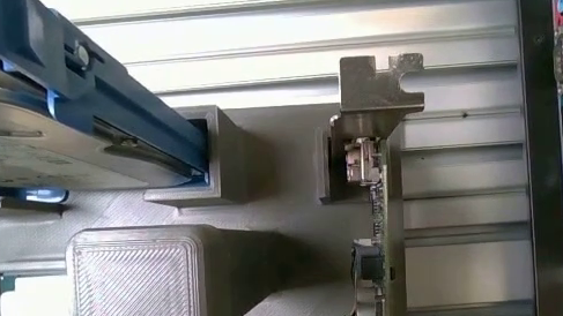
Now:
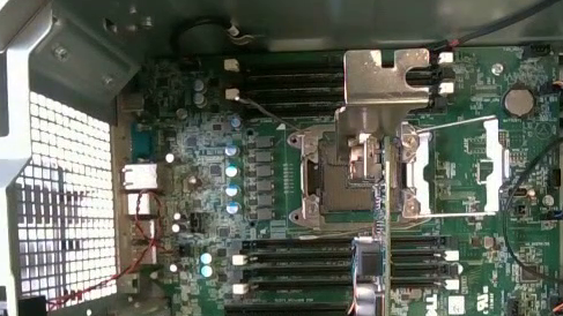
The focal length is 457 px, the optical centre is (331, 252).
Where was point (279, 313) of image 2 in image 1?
out of view
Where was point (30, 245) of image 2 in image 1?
out of view
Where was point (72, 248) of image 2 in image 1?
out of view
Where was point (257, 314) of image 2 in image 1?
out of view
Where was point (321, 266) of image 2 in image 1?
out of view
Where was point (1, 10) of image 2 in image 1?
out of view
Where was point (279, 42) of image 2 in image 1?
out of view
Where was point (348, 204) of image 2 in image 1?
out of view
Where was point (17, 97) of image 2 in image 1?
out of view
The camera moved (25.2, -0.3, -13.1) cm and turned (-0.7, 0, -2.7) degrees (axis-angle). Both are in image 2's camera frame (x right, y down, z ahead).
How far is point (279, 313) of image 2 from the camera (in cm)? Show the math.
Same point in image 1: out of view, so can't triangulate
Depth by eye ≈ 32.9 cm
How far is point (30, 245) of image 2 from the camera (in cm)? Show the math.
Same point in image 1: out of view, so can't triangulate
Depth by eye ≈ 20.9 cm
